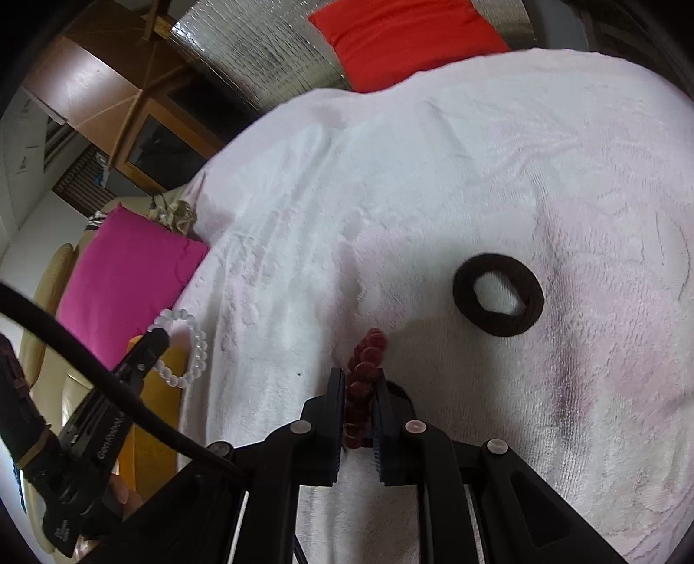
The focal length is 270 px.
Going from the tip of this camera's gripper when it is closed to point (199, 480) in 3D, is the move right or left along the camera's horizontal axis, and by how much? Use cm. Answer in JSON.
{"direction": "left", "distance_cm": 4.4}

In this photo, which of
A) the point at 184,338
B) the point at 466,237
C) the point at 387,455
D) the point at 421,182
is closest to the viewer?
the point at 387,455

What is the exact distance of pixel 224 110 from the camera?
2.152ft

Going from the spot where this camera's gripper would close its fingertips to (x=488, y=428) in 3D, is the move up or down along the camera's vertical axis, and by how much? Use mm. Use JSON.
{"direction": "down", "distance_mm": 19}

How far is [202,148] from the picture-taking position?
0.648 meters

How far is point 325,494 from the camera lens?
0.128m

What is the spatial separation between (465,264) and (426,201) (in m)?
0.067

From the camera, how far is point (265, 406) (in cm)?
19.0

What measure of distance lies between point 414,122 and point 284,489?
1.084 feet

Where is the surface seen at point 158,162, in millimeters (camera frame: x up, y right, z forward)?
(521, -704, 676)

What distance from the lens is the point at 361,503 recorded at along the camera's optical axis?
0.377 feet

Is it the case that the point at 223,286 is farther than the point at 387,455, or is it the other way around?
the point at 223,286

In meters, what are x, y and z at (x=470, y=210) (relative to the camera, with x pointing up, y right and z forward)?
(0.060, 0.075, 0.147)

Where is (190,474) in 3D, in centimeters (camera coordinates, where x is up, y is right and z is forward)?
(-4.9, -4.6, 5.5)

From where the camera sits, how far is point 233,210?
19.12 inches

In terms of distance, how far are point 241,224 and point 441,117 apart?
33.3 centimetres

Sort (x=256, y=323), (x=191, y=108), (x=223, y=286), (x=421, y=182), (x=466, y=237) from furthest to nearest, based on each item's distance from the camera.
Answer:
(x=191, y=108)
(x=223, y=286)
(x=256, y=323)
(x=421, y=182)
(x=466, y=237)

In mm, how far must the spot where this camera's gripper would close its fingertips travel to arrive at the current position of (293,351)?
82

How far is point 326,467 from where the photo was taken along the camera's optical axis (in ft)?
0.227

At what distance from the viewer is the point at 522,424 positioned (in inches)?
3.57

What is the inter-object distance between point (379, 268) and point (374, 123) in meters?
0.257

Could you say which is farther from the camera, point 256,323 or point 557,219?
point 256,323

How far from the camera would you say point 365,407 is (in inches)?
4.34

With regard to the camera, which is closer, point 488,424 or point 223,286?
point 488,424

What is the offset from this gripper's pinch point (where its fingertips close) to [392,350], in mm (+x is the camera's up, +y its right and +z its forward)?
(12, 22, 17)

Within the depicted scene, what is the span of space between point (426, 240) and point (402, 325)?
0.056 m

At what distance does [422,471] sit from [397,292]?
11.0 cm
